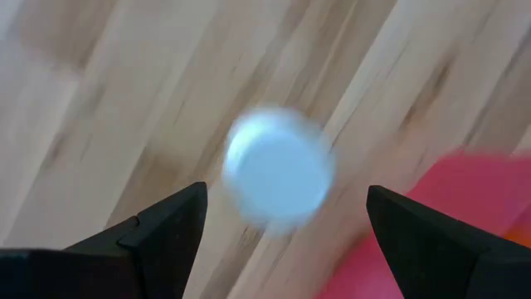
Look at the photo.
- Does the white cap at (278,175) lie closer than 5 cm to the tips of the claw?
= Yes
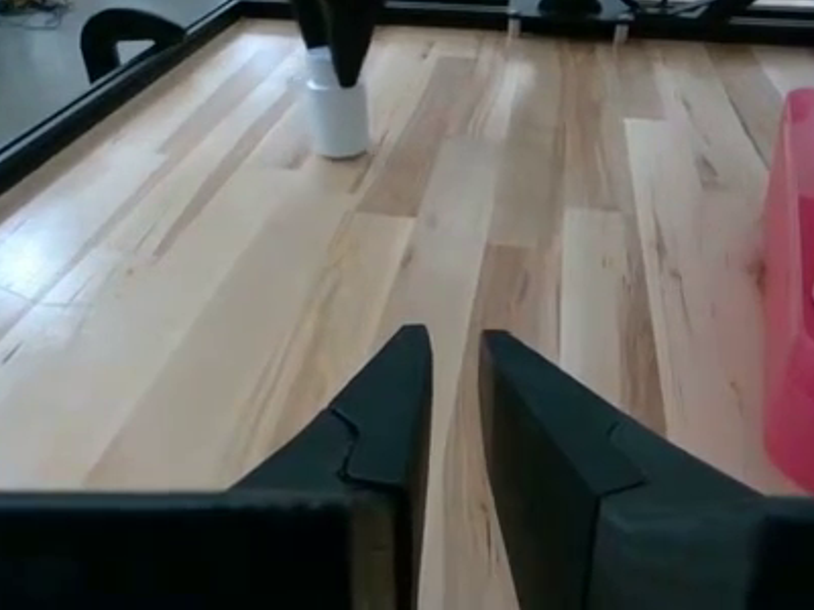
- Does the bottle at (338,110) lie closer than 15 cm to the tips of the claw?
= No
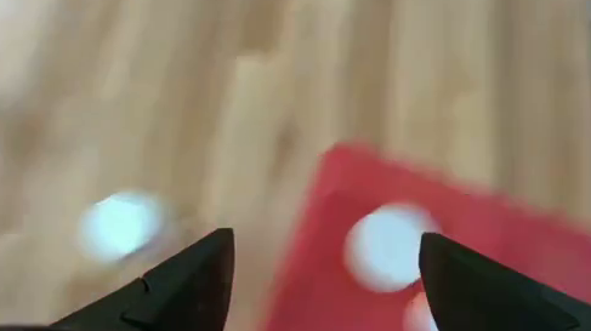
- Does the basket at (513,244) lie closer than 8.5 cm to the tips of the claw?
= No
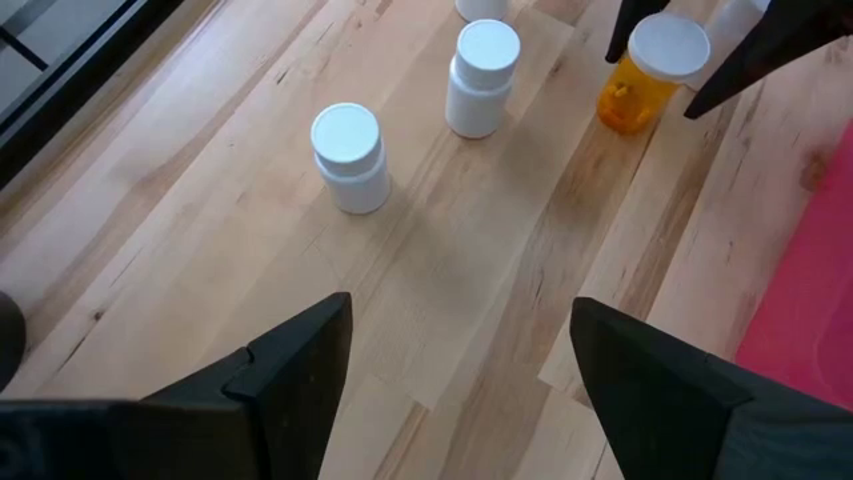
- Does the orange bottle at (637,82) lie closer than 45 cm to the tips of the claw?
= Yes
